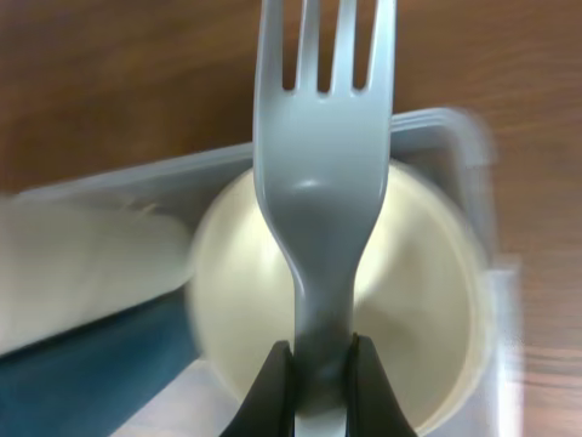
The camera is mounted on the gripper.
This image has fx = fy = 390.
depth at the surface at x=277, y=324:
28.8 cm
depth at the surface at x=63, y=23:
38.0 cm
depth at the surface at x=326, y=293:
9.0 cm
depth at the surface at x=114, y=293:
26.5 cm
